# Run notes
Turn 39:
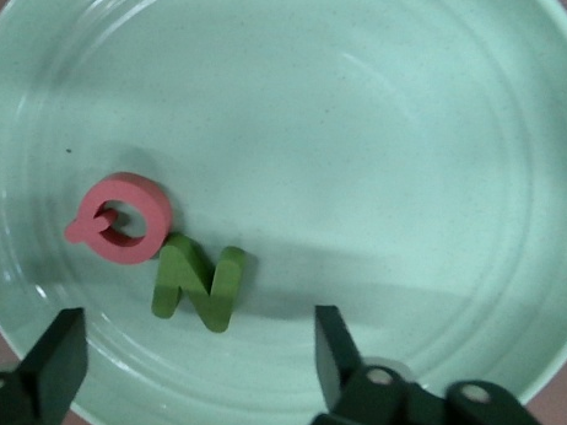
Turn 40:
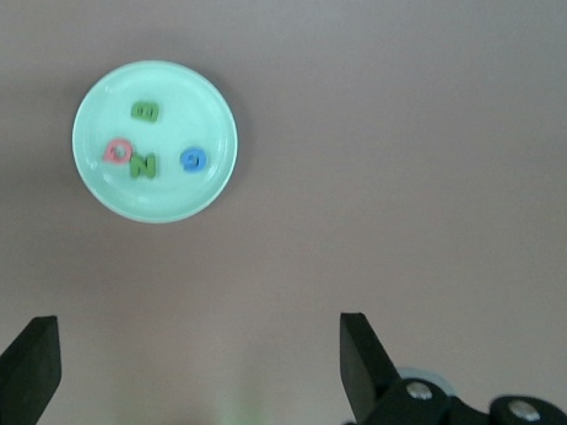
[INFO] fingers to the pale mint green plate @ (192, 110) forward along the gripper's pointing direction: 17 in.
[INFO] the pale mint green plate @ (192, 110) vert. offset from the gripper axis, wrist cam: Up: 2 in.
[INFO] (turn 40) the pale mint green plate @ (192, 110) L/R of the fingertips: Left.
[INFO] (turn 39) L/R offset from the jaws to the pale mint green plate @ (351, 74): Right: 2 in.
